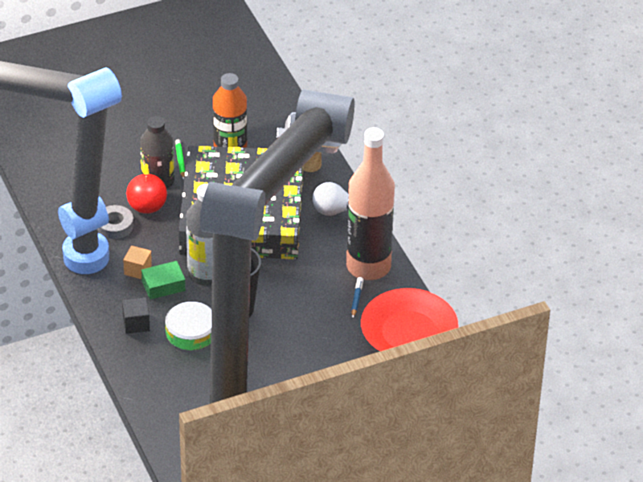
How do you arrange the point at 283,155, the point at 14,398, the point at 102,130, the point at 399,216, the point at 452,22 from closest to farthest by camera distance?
the point at 283,155
the point at 102,130
the point at 14,398
the point at 399,216
the point at 452,22

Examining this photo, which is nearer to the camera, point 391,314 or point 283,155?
point 283,155

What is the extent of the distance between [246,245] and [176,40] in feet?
3.987

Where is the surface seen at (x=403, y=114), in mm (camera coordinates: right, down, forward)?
(186, -289, 5887)

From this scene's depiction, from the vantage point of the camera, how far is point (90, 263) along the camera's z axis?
4.358 m

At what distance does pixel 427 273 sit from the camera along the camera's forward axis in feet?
18.137

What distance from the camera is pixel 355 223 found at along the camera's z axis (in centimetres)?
430.0

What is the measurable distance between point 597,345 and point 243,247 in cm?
185.9

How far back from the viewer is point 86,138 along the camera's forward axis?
162.34 inches

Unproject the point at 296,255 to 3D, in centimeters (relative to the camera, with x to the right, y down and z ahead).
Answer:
(-4.2, 2.4, 440.5)

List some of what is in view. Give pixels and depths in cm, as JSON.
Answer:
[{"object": "pencil", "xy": [180, 157], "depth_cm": 457.6}, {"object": "plate", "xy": [406, 317], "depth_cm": 431.4}]

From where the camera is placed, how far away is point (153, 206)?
4454mm

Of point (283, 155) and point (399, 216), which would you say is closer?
point (283, 155)

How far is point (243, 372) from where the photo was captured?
382.6cm

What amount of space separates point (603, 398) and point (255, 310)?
1.195m

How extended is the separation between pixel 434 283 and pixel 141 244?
1.210 m

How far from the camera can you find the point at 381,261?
435.7 centimetres

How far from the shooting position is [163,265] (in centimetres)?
435.9
